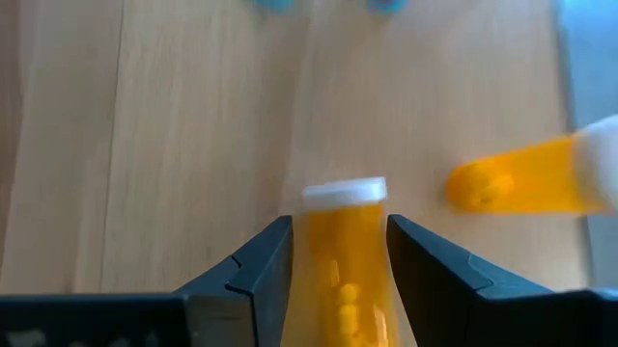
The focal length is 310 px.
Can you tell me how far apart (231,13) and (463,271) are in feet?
0.38

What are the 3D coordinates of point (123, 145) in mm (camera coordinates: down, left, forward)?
(-11, 71, 115)

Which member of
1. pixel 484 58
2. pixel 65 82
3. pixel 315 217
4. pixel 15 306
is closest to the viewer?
pixel 15 306

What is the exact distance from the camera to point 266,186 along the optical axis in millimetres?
110

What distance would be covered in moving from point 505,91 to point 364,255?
0.329ft

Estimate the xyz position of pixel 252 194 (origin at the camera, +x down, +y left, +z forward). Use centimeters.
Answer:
(0.7, 2.2, 10.9)

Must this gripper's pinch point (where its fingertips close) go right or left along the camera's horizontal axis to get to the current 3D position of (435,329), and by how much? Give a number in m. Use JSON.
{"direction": "right", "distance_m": 0.018}

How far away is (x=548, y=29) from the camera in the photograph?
15.0 centimetres

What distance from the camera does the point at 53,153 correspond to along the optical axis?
224 mm

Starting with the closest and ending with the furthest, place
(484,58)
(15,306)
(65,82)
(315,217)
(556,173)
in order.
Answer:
(15,306) → (556,173) → (315,217) → (484,58) → (65,82)

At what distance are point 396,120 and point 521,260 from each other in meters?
0.08

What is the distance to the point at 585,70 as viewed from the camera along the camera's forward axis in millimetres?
150

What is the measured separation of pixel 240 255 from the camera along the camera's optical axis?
73mm

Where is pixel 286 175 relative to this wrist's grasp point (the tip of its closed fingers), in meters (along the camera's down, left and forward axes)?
(-0.018, 0.021, 0.002)

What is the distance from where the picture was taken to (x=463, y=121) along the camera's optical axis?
131mm

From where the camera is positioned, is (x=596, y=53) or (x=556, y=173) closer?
(x=556, y=173)

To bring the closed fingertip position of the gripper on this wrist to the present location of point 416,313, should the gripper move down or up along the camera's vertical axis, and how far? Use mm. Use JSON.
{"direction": "down", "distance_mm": 19}

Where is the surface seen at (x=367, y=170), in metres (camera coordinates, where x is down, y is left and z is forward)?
(-0.001, -0.020, 0.118)

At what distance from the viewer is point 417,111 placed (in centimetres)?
12.7

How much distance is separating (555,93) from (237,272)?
0.535ft

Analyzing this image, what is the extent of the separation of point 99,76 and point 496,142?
0.27 m

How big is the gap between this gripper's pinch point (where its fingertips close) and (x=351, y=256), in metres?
0.01

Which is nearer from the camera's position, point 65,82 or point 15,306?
point 15,306

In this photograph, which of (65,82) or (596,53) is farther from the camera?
(65,82)

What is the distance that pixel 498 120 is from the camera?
13.6cm

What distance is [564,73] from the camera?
148mm

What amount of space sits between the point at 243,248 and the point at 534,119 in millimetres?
140
